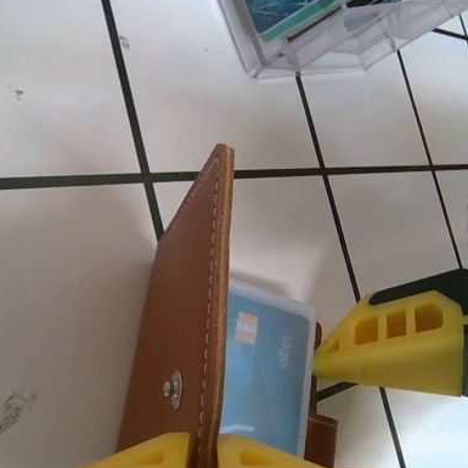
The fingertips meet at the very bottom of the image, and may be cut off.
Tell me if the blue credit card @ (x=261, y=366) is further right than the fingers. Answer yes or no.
Yes.
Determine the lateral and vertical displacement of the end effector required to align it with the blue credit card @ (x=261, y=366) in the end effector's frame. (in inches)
It's 0.9 in to the right and 1.2 in down in the gripper's frame.
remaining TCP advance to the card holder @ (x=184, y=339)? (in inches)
Close to 0.9 in.
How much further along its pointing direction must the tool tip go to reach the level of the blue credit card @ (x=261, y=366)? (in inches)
That'd be 2.8 in.
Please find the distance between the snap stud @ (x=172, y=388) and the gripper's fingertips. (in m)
About 0.019 m.
